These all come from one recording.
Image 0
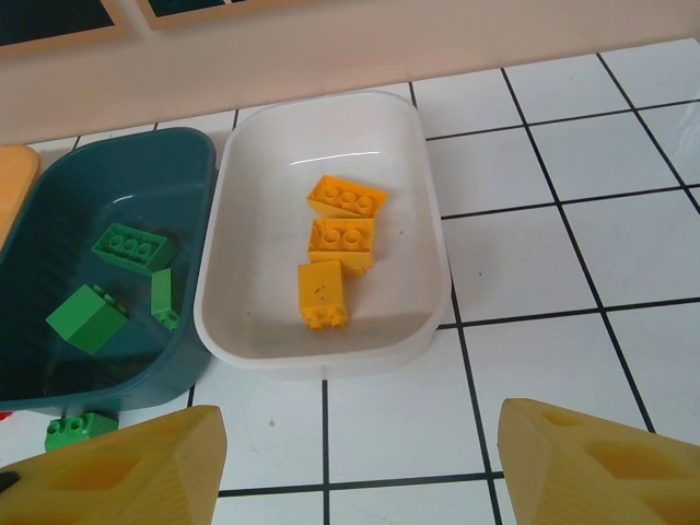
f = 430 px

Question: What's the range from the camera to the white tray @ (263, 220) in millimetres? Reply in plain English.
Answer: The camera depth at the white tray @ (263, 220) is 387 millimeters.

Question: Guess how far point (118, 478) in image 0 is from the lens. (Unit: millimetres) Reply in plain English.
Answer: Judging by eye, point (118, 478) in image 0 is 69 millimeters from the camera.

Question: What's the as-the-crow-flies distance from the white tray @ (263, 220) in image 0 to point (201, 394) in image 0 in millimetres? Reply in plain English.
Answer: A straight line from the white tray @ (263, 220) in image 0 to point (201, 394) in image 0 would be 156 millimeters long.

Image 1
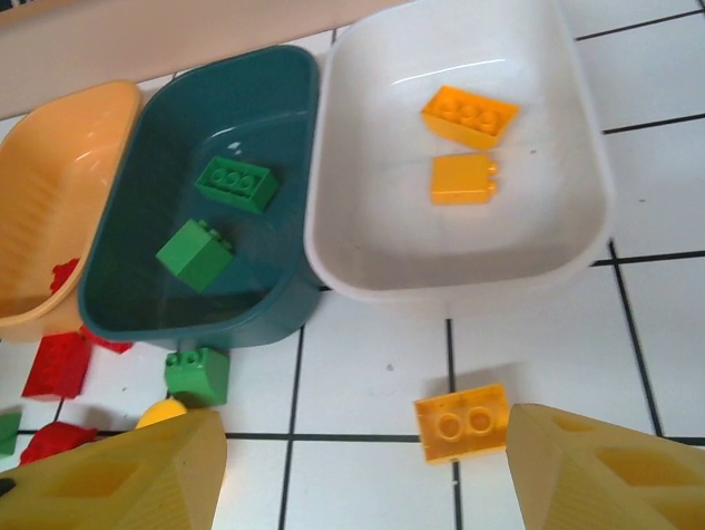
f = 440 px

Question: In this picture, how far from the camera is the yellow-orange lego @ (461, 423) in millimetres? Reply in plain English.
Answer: In camera coordinates, the yellow-orange lego @ (461, 423) has a depth of 225 millimeters.

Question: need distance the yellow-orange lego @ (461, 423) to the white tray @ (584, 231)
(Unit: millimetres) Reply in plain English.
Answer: The 3D distance between the yellow-orange lego @ (461, 423) and the white tray @ (584, 231) comes to 118 millimeters.

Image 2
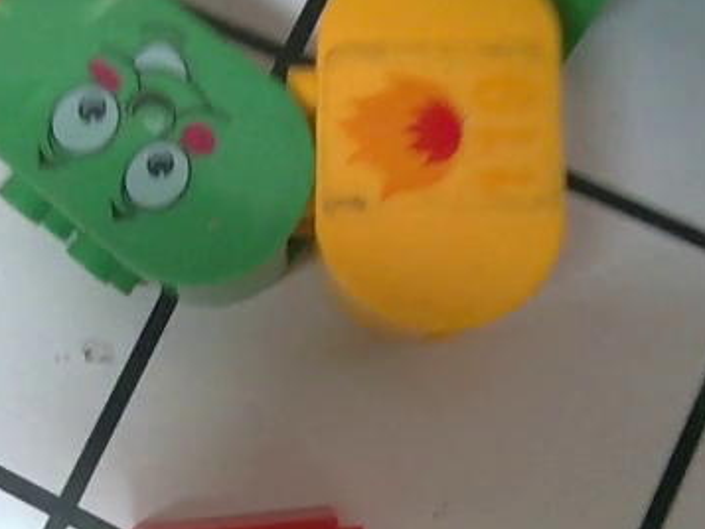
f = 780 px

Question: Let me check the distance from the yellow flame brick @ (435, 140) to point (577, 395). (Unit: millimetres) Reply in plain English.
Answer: The Euclidean distance from the yellow flame brick @ (435, 140) to point (577, 395) measures 59 millimeters.

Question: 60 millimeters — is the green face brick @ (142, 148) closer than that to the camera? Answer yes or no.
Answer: No

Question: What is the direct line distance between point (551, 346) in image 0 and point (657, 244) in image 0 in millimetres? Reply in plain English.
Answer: A string stretched from point (551, 346) in image 0 to point (657, 244) in image 0 would measure 123 millimeters.

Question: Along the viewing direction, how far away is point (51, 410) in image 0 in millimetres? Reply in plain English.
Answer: The distance from the camera to point (51, 410) in image 0 is 273 millimeters.

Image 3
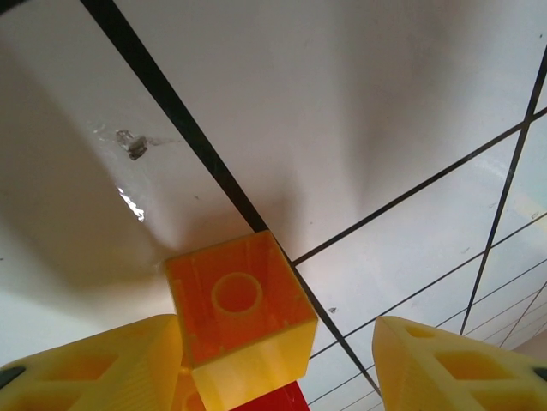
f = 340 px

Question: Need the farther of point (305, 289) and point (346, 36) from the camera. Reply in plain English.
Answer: Of point (305, 289) and point (346, 36), the more remote from the camera is point (305, 289).

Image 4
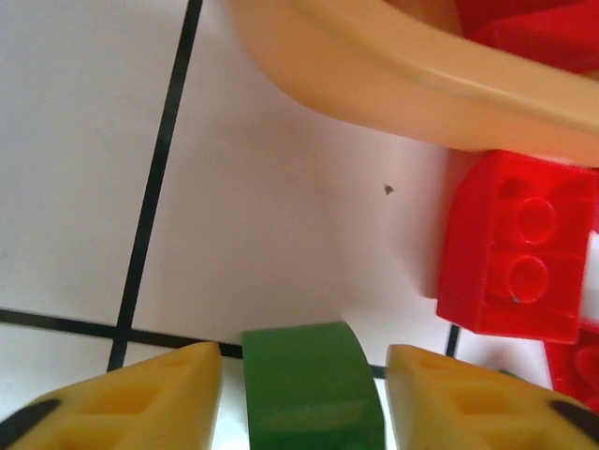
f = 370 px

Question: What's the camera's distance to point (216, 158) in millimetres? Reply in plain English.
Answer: The distance between the lens and point (216, 158) is 105 millimeters.

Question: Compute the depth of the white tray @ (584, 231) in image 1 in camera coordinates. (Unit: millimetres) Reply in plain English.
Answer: The white tray @ (584, 231) in image 1 has a depth from the camera of 228 millimeters.

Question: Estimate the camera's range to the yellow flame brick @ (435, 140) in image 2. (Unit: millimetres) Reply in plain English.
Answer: Seen from the camera, the yellow flame brick @ (435, 140) in image 2 lies at a depth of 125 millimeters.

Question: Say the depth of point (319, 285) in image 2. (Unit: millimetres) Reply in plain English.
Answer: Point (319, 285) in image 2 sits 152 millimeters from the camera.

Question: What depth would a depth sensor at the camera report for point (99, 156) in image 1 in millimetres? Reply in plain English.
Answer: The photo places point (99, 156) in image 1 at a depth of 471 millimeters.

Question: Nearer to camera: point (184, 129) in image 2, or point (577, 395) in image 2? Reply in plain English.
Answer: Of point (184, 129) in image 2 and point (577, 395) in image 2, the lower depth value goes to point (184, 129) in image 2.

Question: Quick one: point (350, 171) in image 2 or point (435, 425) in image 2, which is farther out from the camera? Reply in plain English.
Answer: From the camera's viewpoint, the farther of point (435, 425) in image 2 and point (350, 171) in image 2 is point (435, 425) in image 2.

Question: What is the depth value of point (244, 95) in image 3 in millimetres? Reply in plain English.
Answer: Point (244, 95) in image 3 has a depth from the camera of 70 millimeters.

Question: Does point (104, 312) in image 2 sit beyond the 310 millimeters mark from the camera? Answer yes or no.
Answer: No

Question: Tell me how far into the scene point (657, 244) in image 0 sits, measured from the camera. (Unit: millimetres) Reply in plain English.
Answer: Along the camera's viewing axis, point (657, 244) in image 0 is 324 millimeters out.

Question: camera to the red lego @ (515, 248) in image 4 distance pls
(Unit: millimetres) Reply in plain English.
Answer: The red lego @ (515, 248) in image 4 is at a depth of 97 millimeters.

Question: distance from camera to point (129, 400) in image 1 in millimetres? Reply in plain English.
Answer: Along the camera's viewing axis, point (129, 400) in image 1 is 321 millimeters out.

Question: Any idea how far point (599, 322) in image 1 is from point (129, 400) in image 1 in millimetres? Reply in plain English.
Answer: Measured point to point, point (599, 322) in image 1 and point (129, 400) in image 1 are 320 millimeters apart.

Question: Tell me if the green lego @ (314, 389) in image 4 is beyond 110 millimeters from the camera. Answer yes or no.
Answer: No

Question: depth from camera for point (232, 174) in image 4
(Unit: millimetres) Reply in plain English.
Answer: The camera depth at point (232, 174) in image 4 is 106 millimeters.

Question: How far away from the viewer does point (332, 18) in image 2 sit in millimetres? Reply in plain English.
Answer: Measured from the camera, point (332, 18) in image 2 is 128 millimeters away.

